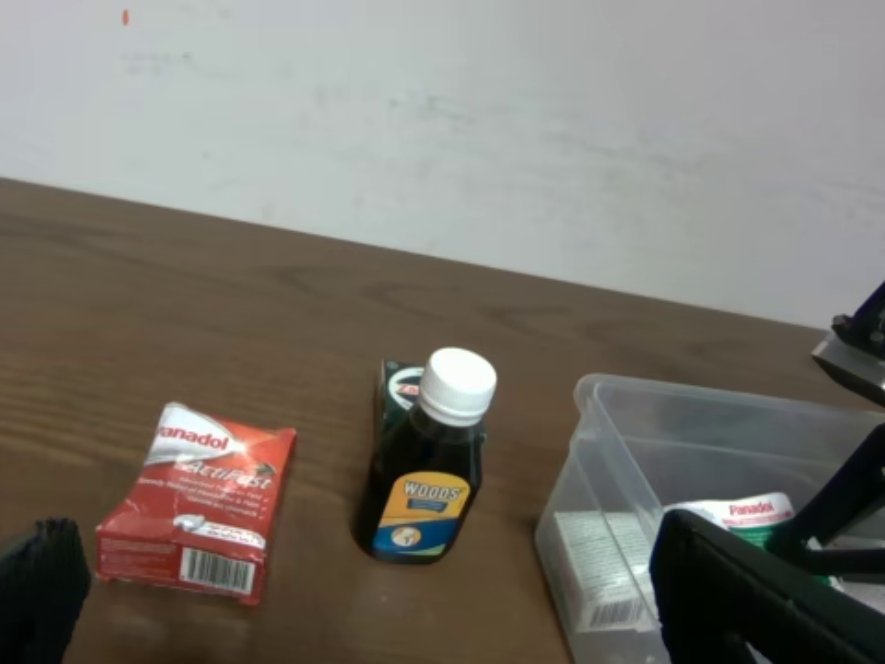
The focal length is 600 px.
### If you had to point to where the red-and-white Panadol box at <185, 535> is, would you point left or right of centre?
left

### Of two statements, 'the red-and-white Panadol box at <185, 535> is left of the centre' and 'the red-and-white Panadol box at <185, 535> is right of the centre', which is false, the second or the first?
the second

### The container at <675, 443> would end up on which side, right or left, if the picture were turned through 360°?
right

